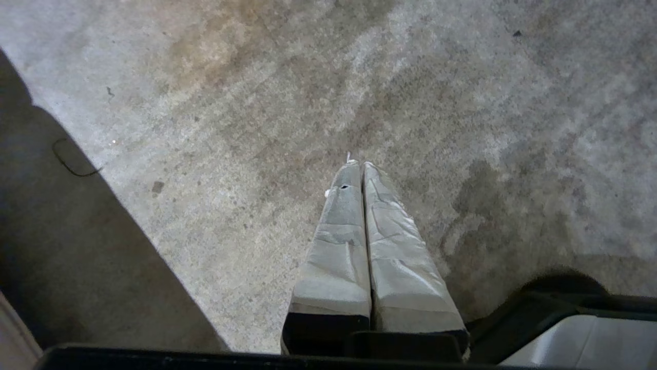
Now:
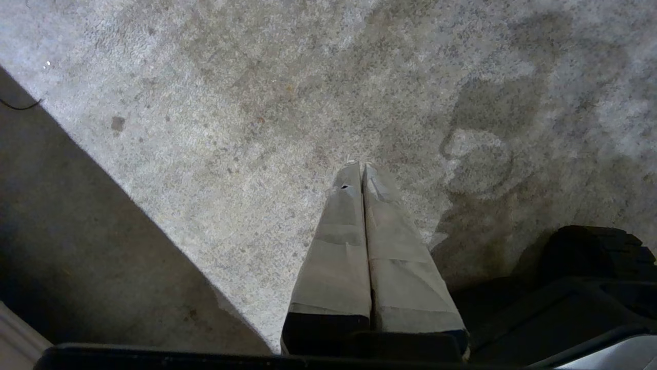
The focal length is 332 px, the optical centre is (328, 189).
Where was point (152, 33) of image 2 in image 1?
[196, 120]
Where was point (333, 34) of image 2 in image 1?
[332, 121]
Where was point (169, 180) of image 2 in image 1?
[193, 234]
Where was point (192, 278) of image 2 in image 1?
[201, 329]
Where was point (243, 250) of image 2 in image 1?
[251, 299]
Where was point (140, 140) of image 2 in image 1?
[174, 200]
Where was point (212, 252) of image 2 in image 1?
[222, 302]
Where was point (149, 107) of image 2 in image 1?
[185, 174]
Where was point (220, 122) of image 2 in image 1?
[241, 186]
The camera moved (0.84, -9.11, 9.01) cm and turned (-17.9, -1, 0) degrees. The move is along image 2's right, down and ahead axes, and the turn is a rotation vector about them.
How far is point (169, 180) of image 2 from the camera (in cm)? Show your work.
Same point in image 1: (193, 234)
Lens distortion: small
Corrected for the turn = (193, 234) rotated by (17.9, 1, 0) degrees = (199, 129)
Shift in y = 129 - 180 = -51 px
Pixels from centre = 129 - 189 = -60 px
Depth = (focal length * move down - pixels from centre * move ahead) / shift = (332 * (-9.11) - (-60) * 9.01) / (-51) = (-3024.52 - (-540.6)) / (-51) = -2483.92 / (-51) = 48.7 cm
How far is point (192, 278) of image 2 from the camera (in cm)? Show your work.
Same point in image 1: (201, 329)
Lens distortion: small
Corrected for the turn = (201, 329) rotated by (17.9, 1, 0) degrees = (217, 217)
Shift in y = 217 - 278 = -61 px
Pixels from centre = 217 - 189 = 28 px
Depth = (focal length * move down - pixels from centre * move ahead) / shift = (332 * (-9.11) - 28 * 9.01) / (-61) = (-3024.52 - 252.28) / (-61) = -3276.8 / (-61) = 53.7 cm
